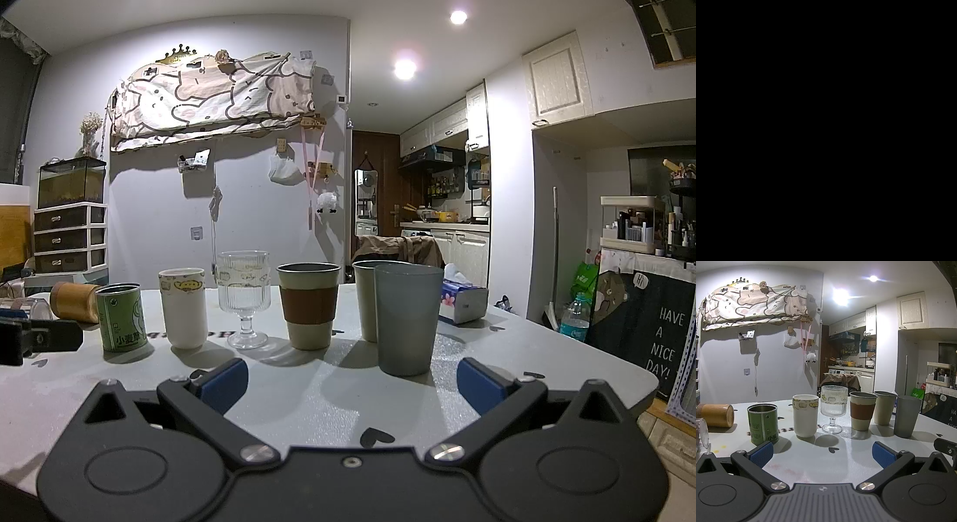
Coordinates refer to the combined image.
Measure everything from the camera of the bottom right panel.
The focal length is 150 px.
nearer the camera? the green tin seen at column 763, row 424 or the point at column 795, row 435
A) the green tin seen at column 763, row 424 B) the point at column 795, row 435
A)
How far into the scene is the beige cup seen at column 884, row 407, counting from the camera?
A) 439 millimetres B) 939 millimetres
A)
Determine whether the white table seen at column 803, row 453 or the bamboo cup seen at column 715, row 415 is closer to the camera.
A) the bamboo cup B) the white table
B)
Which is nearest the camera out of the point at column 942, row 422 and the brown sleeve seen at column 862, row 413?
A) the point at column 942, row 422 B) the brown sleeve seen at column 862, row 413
B)
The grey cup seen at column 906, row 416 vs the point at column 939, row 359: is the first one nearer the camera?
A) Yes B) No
A)
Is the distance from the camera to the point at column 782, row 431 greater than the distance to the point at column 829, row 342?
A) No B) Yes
A)
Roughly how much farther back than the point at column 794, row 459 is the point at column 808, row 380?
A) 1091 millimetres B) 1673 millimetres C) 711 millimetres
A)
